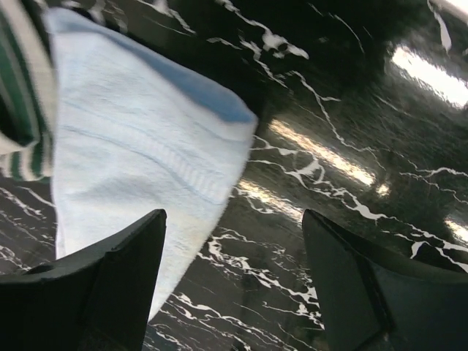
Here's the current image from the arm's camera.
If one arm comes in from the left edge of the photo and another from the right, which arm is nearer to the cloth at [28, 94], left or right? Left.
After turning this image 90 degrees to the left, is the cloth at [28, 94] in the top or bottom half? Bottom.
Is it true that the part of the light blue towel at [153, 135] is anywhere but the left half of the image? No.
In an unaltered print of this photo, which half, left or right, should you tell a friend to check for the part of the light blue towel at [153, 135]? Left.
